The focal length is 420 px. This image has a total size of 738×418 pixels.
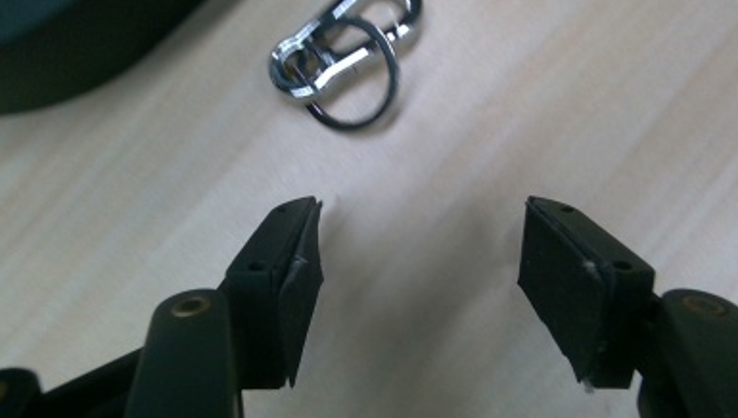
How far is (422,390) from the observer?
4.59 inches

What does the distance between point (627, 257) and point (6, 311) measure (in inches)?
6.12

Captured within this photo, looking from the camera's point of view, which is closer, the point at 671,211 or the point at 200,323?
the point at 200,323

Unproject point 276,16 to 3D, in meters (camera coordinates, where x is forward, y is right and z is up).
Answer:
(0.123, -0.027, 0.057)

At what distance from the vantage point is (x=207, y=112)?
122 mm

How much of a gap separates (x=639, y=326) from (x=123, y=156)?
5.22 inches

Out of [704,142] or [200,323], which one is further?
[704,142]

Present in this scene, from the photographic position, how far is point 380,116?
120 millimetres

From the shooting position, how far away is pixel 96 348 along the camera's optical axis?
118 mm

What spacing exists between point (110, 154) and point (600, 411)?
0.158 m

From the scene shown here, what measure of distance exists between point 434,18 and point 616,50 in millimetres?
56

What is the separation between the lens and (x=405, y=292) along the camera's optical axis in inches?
4.65

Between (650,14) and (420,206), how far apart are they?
9.1 cm

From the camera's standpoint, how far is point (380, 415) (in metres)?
0.116

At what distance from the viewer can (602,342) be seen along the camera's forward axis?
6.9 centimetres

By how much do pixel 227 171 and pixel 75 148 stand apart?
0.147ft

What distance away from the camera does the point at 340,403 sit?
0.383 feet

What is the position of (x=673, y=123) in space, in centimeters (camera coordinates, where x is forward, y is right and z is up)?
(11.9, 9.0, 2.5)

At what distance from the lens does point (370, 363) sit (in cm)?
11.7

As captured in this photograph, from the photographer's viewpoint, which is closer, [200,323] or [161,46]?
[200,323]

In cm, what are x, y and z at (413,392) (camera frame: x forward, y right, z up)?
(11.7, 1.2, -5.1)
